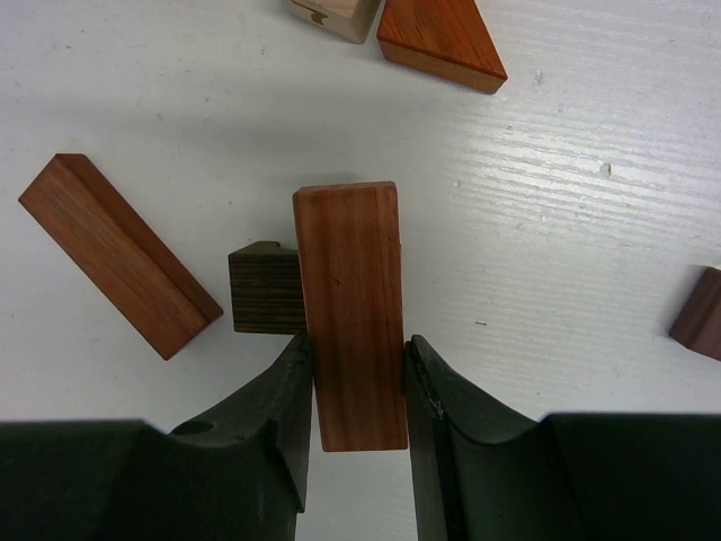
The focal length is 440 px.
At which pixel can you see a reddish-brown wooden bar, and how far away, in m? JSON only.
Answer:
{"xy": [350, 304], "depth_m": 0.131}

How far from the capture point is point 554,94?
0.506 feet

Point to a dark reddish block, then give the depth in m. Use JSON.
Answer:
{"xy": [701, 313], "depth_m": 0.157}

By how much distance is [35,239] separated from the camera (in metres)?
0.195

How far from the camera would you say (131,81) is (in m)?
0.173

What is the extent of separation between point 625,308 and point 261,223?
14.6 centimetres

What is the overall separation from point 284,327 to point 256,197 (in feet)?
0.182

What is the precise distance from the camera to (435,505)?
0.285 feet

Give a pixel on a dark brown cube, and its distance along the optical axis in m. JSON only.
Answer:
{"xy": [267, 291], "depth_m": 0.155}

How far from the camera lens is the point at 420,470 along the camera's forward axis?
0.109 meters

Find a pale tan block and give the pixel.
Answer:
(335, 14)

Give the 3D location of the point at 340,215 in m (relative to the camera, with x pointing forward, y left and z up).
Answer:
(0.123, 0.007, 0.016)

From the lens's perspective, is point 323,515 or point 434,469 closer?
point 434,469

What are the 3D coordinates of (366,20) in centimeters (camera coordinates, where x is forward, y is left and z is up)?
(14.8, 0.0, 8.5)

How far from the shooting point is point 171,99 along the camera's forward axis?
0.566ft

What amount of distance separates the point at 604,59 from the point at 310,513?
0.225 meters

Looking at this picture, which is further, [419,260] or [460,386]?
[419,260]

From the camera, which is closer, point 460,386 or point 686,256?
point 460,386

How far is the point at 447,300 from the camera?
6.97 inches

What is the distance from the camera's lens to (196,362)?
0.198 metres

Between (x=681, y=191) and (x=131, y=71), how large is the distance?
21.1 centimetres
